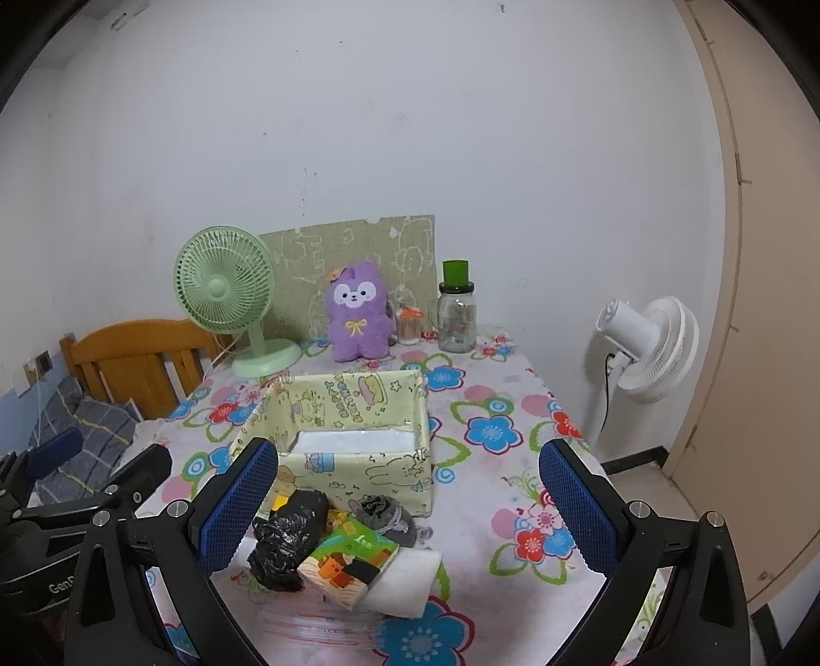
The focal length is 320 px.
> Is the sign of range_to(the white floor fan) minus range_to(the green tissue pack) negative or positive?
positive
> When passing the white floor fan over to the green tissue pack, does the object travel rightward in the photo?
no
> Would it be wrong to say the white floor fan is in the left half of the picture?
yes
